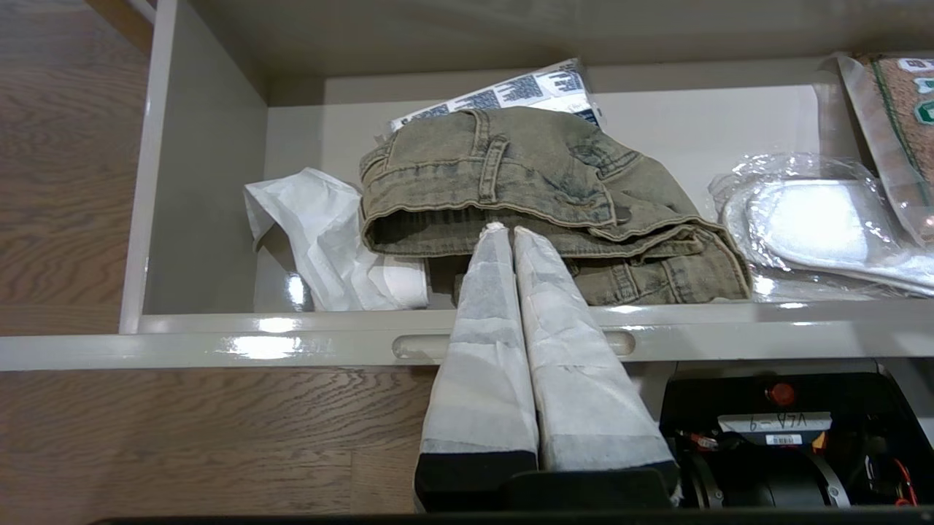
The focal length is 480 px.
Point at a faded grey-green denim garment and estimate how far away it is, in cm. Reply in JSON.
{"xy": [526, 175], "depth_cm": 32.4}
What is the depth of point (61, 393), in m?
0.874
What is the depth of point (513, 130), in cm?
35.6
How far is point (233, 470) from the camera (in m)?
0.825
